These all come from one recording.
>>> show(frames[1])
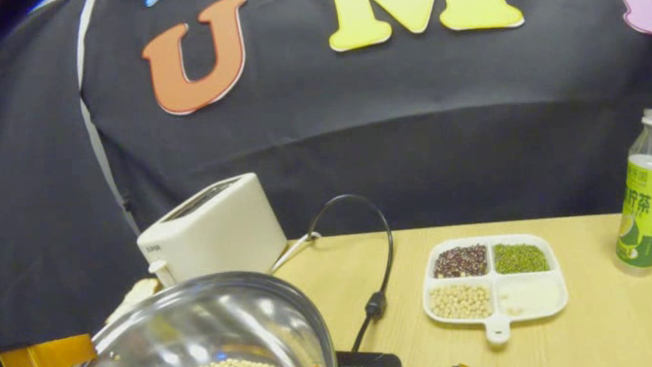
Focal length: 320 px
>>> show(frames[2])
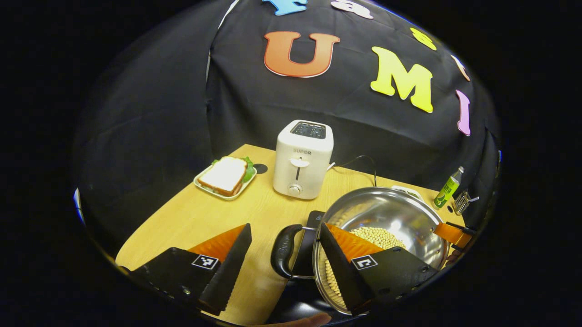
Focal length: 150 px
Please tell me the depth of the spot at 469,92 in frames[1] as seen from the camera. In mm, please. Depth: 495 millimetres.
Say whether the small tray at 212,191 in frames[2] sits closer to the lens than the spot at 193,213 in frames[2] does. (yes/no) no
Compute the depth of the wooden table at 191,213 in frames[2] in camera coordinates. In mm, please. About 227 millimetres from the camera.
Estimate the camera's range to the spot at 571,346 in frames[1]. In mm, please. About 176 millimetres from the camera.
